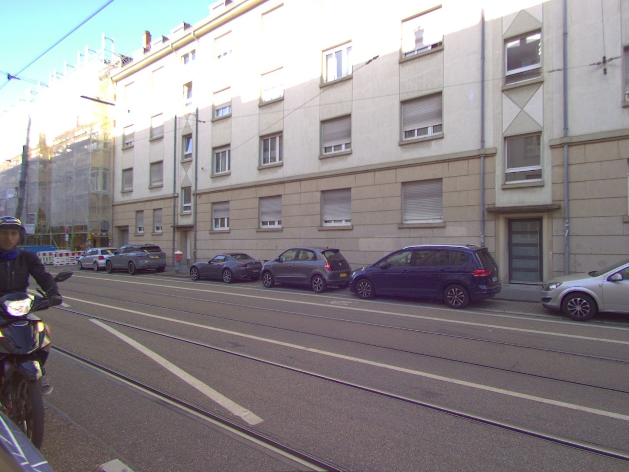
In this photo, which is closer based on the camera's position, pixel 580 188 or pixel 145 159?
pixel 580 188

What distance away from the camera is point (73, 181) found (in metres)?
31.9

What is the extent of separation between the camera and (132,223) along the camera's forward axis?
96.0 feet

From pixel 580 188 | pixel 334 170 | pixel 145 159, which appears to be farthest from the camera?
pixel 145 159

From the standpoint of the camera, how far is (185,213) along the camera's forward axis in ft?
83.2

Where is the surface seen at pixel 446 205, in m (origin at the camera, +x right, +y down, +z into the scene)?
(4.88, -1.09, 14.46)

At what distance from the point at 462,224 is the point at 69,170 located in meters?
37.5

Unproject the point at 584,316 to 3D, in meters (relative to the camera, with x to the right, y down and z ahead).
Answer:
(5.98, 1.73, 8.61)

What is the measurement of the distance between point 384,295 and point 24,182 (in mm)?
41324

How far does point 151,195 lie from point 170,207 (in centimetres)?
257

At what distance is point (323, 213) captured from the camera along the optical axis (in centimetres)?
1826

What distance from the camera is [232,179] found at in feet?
72.8

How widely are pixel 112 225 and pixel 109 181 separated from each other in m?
3.39

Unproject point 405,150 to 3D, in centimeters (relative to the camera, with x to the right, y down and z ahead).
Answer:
(362, -328, 1553)

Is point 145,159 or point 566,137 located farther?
point 145,159

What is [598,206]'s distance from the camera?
11.6 meters

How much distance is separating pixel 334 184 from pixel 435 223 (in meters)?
5.06

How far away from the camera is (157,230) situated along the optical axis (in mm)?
27911

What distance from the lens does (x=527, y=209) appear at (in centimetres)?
1255

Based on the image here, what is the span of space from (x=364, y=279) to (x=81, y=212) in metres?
27.1

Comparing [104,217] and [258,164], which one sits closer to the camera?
[258,164]

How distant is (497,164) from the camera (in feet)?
44.0

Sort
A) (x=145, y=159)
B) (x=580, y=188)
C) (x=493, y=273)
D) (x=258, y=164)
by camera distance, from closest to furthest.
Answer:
1. (x=493, y=273)
2. (x=580, y=188)
3. (x=258, y=164)
4. (x=145, y=159)
